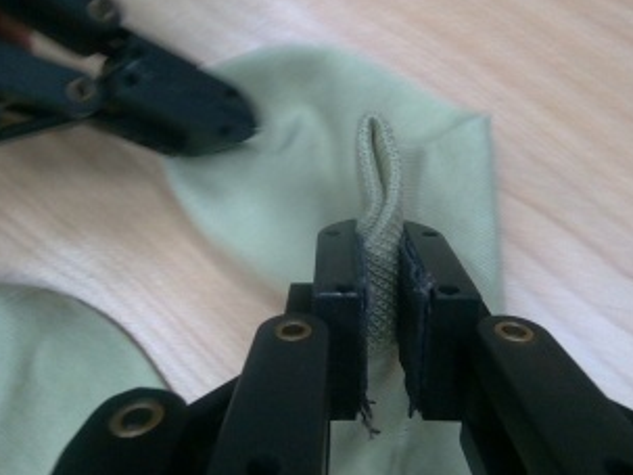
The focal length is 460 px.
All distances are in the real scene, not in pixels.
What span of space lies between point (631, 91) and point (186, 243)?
0.518ft

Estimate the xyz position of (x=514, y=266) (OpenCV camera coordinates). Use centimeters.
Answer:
(6.1, 0.9, 13.7)

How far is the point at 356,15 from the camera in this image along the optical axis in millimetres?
161

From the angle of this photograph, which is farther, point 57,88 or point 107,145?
point 107,145

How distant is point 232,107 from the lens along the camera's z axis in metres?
0.129

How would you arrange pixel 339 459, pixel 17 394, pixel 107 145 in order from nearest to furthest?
pixel 339 459 < pixel 17 394 < pixel 107 145

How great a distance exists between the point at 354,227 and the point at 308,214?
0.028 m

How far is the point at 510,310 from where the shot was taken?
133 mm

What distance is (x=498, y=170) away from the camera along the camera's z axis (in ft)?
0.477

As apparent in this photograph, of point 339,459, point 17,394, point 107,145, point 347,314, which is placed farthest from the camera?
point 107,145

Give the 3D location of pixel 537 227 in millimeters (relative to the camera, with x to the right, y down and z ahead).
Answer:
(70, -3, 140)

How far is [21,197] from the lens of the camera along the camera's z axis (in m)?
0.146

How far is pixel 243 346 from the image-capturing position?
0.434 ft

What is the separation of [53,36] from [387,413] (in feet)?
0.404

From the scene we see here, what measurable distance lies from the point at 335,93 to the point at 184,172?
53mm

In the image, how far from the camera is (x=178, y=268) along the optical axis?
139mm

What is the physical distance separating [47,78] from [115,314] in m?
0.067

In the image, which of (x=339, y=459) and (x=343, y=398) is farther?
(x=339, y=459)

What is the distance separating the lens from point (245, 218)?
0.138m

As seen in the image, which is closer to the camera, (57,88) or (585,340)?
(57,88)

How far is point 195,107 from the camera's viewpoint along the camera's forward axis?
0.403 feet

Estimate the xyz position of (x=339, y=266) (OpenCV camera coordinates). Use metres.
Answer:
(0.004, 0.005, 0.084)

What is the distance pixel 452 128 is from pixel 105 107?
9.6 centimetres
